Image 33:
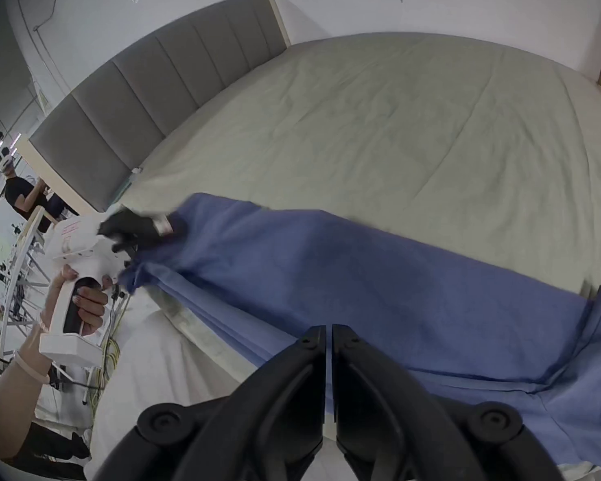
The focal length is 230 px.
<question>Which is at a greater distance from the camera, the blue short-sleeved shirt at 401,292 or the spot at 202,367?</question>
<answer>The spot at 202,367 is further away.</answer>
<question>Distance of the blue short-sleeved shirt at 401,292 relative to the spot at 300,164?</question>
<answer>roughly 21.6 cm</answer>
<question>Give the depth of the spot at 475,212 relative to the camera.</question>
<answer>Looks like 18.7 cm.</answer>
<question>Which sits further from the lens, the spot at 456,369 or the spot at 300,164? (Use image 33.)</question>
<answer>The spot at 300,164.</answer>
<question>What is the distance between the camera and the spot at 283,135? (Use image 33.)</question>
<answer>The spot at 283,135 sits about 36.6 cm away.</answer>
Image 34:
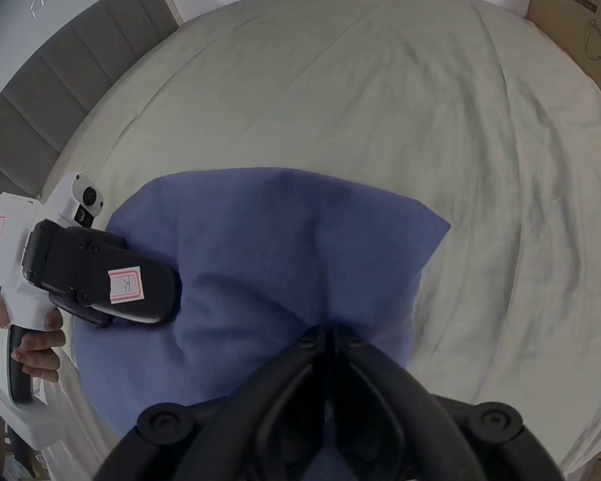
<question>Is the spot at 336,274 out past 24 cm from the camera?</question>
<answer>No</answer>
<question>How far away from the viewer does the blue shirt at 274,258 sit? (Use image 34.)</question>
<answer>Estimated at 13.7 cm.</answer>
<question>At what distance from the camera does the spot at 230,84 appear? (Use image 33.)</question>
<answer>Estimated at 76.5 cm.</answer>
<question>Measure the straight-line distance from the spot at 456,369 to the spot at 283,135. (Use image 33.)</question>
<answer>About 39.1 cm, straight-line.</answer>
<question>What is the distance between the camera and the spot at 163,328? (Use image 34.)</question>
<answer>The depth is 14.1 cm.</answer>
